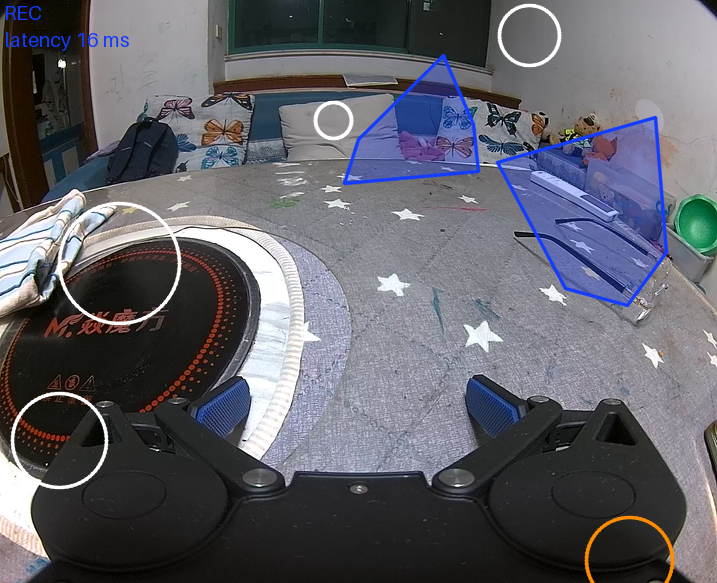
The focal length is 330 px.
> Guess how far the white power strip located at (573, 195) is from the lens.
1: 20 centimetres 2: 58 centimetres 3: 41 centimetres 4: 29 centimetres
3
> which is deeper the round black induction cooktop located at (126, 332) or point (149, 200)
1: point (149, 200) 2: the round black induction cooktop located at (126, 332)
1
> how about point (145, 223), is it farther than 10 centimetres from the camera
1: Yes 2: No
1
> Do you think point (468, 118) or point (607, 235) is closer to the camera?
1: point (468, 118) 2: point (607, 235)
2
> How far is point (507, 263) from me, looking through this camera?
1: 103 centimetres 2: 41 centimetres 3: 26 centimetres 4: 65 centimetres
3
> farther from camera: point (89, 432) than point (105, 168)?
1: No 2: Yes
1
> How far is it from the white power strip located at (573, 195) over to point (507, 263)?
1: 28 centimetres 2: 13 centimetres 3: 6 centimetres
1
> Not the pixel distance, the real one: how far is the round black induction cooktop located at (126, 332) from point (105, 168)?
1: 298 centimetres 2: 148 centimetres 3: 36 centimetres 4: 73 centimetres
2
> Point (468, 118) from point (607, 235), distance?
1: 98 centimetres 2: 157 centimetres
2
